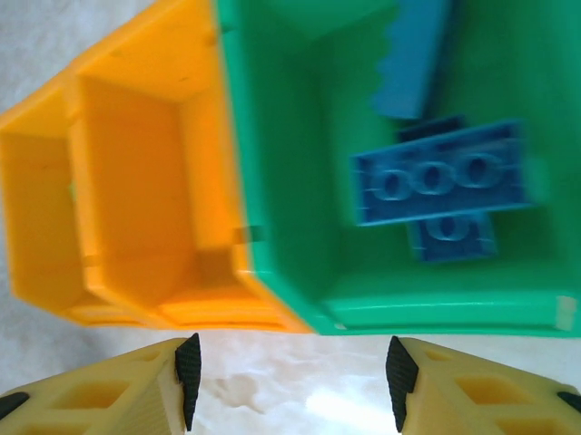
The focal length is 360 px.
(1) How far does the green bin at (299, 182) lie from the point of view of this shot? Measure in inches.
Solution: 7
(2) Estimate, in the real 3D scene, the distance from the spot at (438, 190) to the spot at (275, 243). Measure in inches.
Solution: 3
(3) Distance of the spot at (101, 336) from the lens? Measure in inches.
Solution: 14
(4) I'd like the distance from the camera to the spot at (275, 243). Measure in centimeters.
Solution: 15
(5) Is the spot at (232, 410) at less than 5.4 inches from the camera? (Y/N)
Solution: N.
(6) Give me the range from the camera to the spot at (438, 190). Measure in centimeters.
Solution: 14
